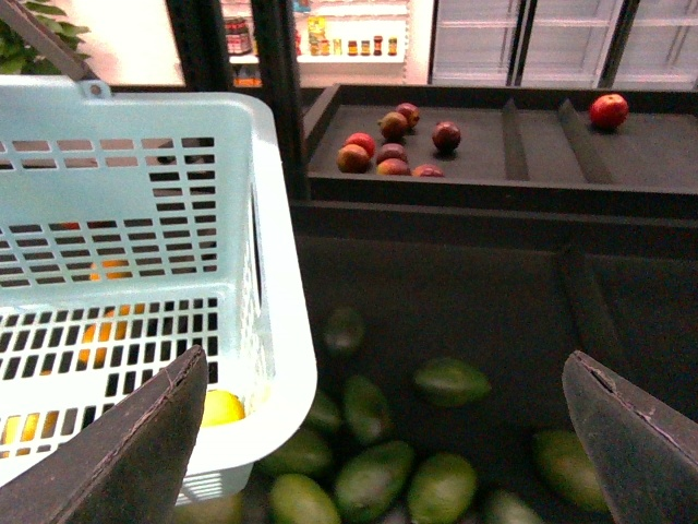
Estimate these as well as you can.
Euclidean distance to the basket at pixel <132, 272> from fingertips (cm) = 39
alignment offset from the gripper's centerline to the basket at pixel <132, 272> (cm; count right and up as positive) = (-22, -15)
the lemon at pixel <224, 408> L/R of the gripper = left
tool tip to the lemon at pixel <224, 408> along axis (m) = 0.17
